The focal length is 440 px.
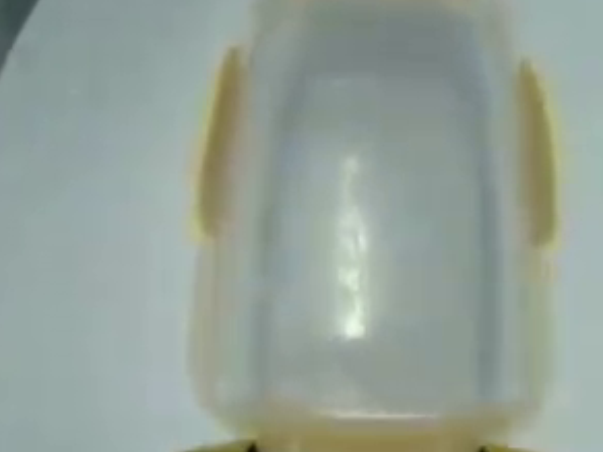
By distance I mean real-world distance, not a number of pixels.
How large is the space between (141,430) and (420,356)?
0.450 ft

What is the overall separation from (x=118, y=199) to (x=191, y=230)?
50 millimetres

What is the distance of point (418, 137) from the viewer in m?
0.209

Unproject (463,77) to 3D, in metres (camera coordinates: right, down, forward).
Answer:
(0.086, -0.082, 0.217)

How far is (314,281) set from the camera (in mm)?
177

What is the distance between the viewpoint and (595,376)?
164mm

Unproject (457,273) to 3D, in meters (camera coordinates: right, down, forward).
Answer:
(0.070, 0.021, 0.187)

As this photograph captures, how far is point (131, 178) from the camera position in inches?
9.06

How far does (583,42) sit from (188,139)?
0.251 m

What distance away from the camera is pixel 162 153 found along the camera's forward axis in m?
0.232

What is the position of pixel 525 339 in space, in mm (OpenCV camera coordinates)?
(101, 51, 176)

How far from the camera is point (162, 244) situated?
0.215 meters

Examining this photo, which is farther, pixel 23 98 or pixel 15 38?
pixel 15 38

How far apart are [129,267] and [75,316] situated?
0.139 ft

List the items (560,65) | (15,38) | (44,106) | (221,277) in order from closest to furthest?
(221,277) < (560,65) < (44,106) < (15,38)

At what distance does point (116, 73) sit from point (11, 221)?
0.380 ft

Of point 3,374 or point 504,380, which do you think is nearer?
point 504,380

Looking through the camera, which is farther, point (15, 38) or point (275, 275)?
point (15, 38)

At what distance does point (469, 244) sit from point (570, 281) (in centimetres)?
5.5

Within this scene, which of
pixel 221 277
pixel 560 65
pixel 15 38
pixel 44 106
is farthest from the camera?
pixel 15 38

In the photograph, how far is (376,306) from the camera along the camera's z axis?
171mm

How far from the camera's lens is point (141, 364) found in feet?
0.647

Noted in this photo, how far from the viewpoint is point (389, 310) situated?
0.170 meters
